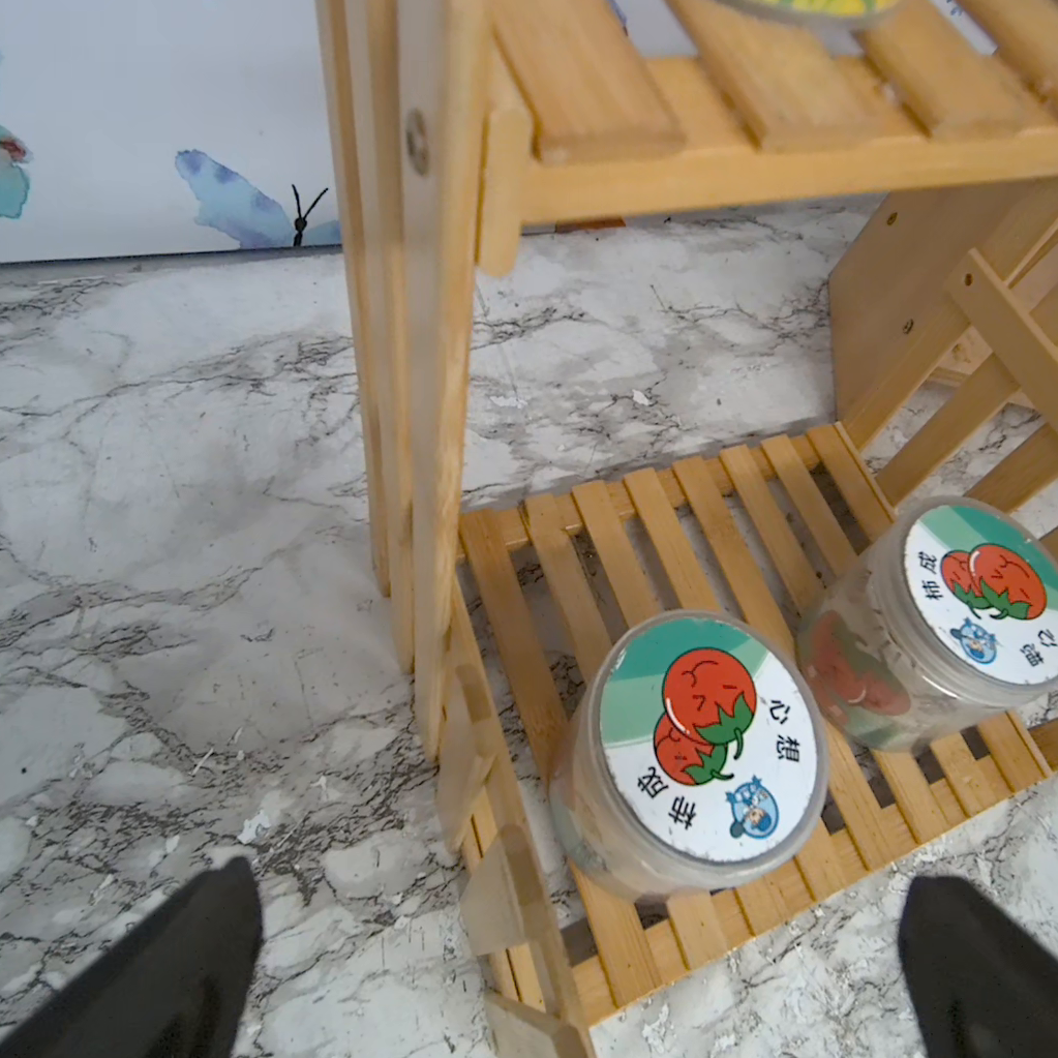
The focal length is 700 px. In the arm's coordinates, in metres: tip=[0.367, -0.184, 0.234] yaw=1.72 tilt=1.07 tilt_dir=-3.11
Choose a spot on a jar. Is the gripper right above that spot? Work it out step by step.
Jar: at (688, 790)
Spot straight below the gripper: (463, 972)
Gap right in the picture ≈ 0.058 m
Gap up in the picture ≈ 0.042 m
Picture right, in the arm's axes = (cos(yaw), sin(yaw)) = (cos(1.72), sin(1.72)) = (-0.149, 0.989)
Picture up, in the arm's axes = (-sin(yaw), cos(yaw)) = (-0.989, -0.149)
Move = gap right × picture right + gap up × picture up = 0.058 × (-0.149, 0.989) + 0.042 × (-0.989, -0.149) = (-0.050, 0.051) m
New position = tip + move = (0.367, -0.184) + (-0.050, 0.051) = (0.317, -0.133) m
Distance to move = √((-0.050)² + 0.051²) = 0.071 m
Lined up (within 0.02 m)? 0.071 ≥ 0.02, so no
